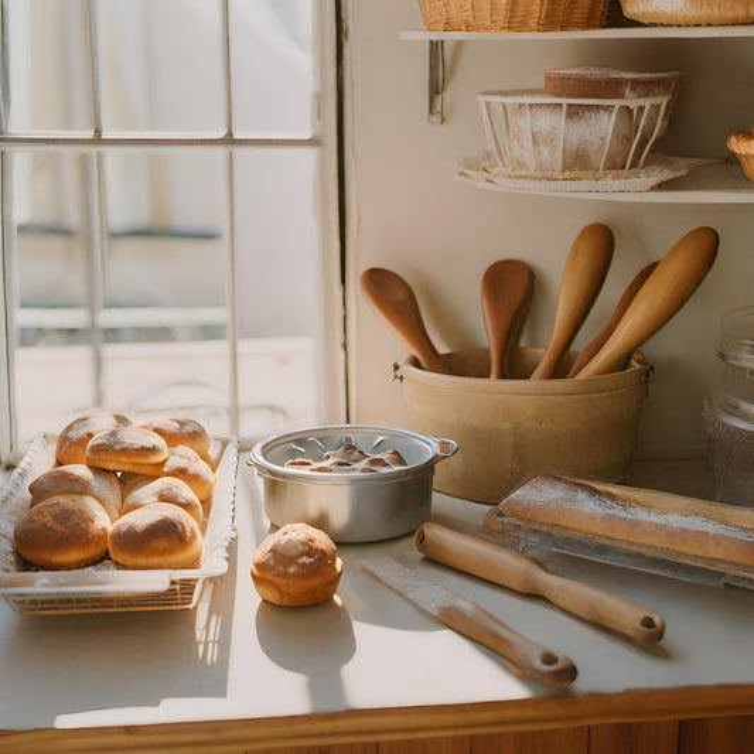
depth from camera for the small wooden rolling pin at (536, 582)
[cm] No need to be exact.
149cm
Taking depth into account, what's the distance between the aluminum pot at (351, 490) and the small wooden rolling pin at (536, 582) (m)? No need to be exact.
0.21m
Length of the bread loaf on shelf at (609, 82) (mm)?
131mm
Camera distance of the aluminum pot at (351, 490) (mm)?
1572mm
